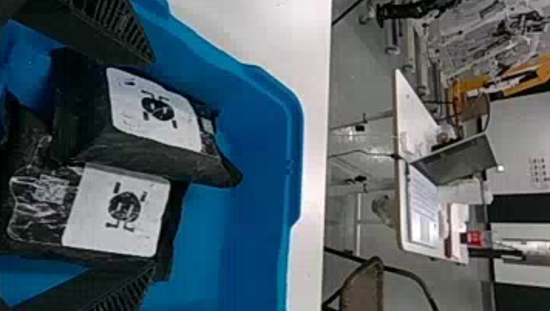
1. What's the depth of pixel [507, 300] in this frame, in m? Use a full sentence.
From the lens, pixel [507, 300] is about 6.77 m away.
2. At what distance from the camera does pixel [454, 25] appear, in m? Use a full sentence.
Looking through the camera, pixel [454, 25] is about 4.57 m away.
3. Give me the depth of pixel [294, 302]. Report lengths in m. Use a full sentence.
The estimated depth of pixel [294, 302] from the camera is 0.42 m.
